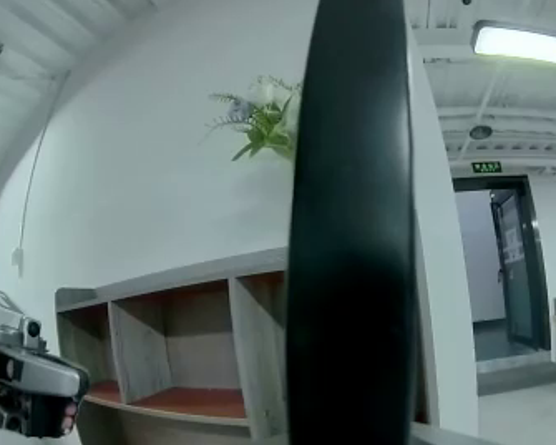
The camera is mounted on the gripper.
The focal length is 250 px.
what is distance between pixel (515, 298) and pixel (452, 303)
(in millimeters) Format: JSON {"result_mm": 3413}
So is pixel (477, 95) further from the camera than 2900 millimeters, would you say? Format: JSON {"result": false}
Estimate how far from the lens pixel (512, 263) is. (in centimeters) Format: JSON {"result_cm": 235.2}
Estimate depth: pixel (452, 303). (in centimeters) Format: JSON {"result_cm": 32.5}
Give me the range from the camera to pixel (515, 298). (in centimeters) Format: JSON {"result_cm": 219.3}
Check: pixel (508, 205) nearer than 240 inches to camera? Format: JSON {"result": true}
